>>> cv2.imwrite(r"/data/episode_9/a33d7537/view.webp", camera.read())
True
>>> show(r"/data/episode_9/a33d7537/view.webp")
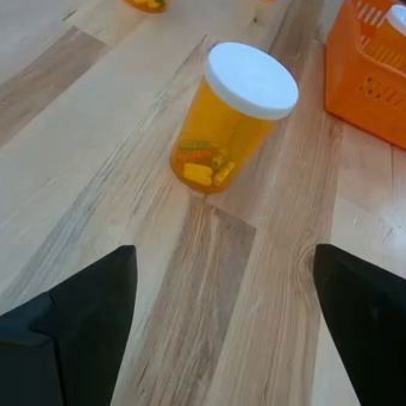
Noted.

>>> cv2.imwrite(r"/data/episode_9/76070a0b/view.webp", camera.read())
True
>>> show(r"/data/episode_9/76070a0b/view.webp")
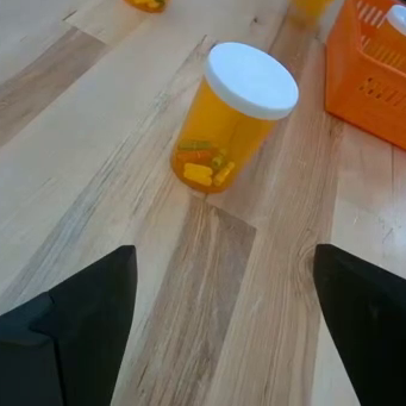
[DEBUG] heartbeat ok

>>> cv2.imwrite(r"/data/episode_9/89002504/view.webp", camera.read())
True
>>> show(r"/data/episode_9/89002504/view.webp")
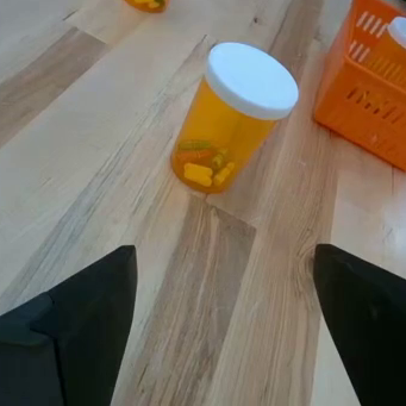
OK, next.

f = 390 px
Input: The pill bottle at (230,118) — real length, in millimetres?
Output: 77 mm
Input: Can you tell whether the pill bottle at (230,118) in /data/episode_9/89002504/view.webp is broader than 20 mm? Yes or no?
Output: yes
